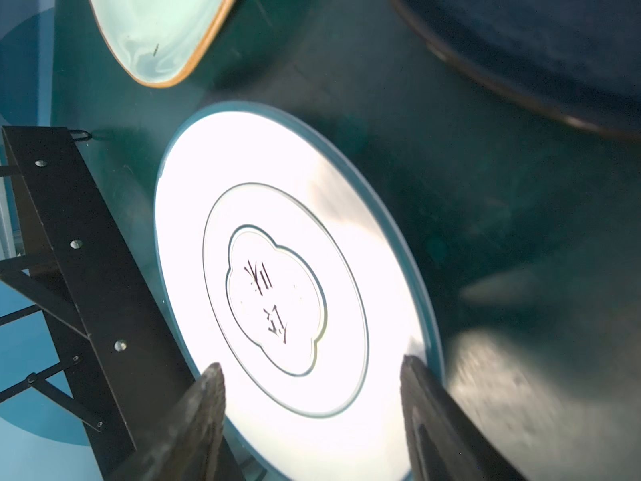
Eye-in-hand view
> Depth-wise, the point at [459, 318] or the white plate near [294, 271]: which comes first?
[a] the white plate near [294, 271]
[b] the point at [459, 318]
[b]
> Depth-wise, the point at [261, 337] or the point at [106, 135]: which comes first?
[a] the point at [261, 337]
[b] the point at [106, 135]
[a]
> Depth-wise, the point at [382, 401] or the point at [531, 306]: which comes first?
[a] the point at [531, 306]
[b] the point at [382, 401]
[a]
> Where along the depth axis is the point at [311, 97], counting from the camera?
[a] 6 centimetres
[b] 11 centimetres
[b]
